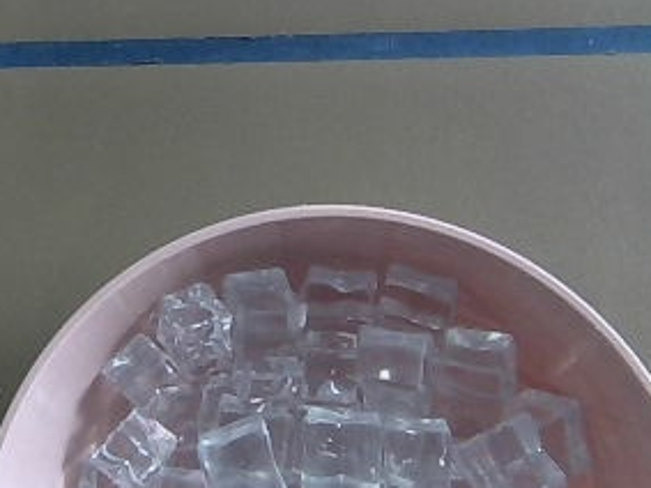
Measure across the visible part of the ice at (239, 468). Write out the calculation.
Physical size ≈ 2.2 cm
Endpoints: (208, 479), (273, 458)
Size in pixels = sqrt((273 - 208)^2 + (479 - 458)^2) = 68 px
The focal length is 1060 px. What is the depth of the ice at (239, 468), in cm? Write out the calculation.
Distance = focal length * physical size / size in pixels = 1060 * 2.2 / 68 = 34.3 cm
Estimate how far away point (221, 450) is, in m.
0.338
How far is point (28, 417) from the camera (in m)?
0.312
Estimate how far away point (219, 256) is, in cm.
32.0
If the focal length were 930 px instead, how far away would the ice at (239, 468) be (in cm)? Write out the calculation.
Distance = focal length * physical size / size in pixels = 930 * 2.2 / 68 = 30.1 cm
